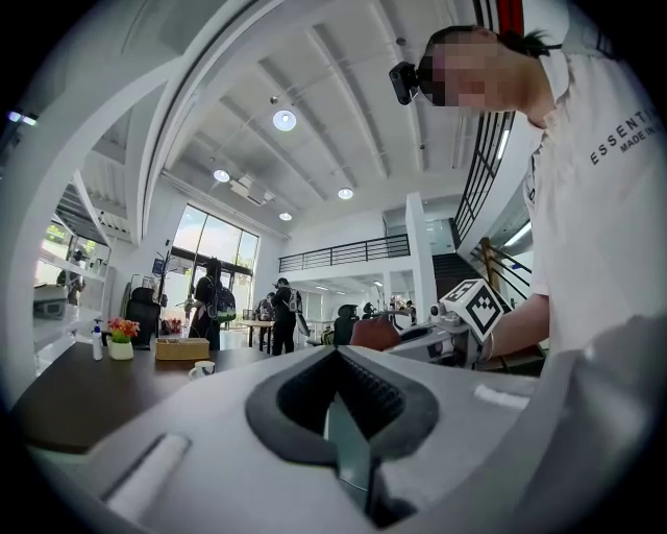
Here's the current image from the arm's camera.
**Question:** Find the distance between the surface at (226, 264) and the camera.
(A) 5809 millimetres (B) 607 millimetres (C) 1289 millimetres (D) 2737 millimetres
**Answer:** (A)

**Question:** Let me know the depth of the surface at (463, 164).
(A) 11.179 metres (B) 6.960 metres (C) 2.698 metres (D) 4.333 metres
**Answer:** (D)

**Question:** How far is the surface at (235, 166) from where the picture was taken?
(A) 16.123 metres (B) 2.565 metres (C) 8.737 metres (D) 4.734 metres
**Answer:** (D)

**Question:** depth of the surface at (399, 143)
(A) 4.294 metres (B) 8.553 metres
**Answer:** (A)

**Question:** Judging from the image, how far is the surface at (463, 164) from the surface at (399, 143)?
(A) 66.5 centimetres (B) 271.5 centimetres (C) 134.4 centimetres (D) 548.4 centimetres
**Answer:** (B)

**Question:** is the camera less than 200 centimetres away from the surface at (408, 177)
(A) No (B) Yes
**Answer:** (A)

